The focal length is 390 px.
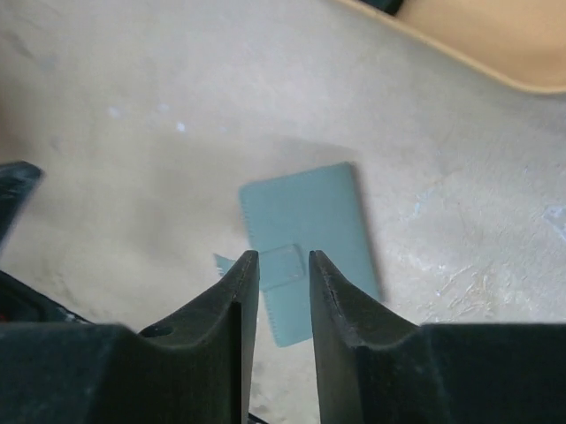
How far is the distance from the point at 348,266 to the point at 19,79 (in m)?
0.35

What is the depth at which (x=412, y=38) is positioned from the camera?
22.4cm

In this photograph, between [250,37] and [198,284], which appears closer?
[250,37]

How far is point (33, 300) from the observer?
1.427ft

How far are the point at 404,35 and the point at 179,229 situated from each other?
0.22m

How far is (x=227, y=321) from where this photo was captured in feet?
0.27

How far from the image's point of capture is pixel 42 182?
38.8 centimetres

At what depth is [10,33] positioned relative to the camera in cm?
35.8

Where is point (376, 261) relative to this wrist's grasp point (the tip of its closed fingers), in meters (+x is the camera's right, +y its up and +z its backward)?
(0.064, -0.017, -0.113)

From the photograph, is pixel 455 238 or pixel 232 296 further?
pixel 455 238

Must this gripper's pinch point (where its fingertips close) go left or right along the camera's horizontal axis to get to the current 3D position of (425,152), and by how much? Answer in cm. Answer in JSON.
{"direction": "right", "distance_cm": 8.7}

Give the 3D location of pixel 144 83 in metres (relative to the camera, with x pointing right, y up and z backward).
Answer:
(-0.111, 0.103, -0.309)

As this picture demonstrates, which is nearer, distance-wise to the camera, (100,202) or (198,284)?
(198,284)

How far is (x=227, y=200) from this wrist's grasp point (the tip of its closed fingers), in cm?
16.0

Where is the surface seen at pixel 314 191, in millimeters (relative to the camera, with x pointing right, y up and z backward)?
(22, 14, -264)

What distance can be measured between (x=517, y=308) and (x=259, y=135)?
0.20m

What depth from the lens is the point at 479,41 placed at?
208mm

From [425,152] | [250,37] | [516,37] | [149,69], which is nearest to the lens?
[516,37]

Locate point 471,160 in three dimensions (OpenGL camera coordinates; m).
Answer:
(0.111, 0.030, -0.224)

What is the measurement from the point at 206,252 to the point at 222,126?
104 millimetres

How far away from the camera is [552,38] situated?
0.635ft

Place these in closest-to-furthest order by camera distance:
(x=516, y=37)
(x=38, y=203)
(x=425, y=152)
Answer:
(x=516, y=37), (x=425, y=152), (x=38, y=203)

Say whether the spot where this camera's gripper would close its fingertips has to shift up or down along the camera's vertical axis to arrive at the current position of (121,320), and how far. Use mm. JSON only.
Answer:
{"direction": "down", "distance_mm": 92}

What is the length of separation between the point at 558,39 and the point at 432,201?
10.4cm

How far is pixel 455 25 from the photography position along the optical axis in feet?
0.69

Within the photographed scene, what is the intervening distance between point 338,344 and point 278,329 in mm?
221

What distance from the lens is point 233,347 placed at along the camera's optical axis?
0.08 metres
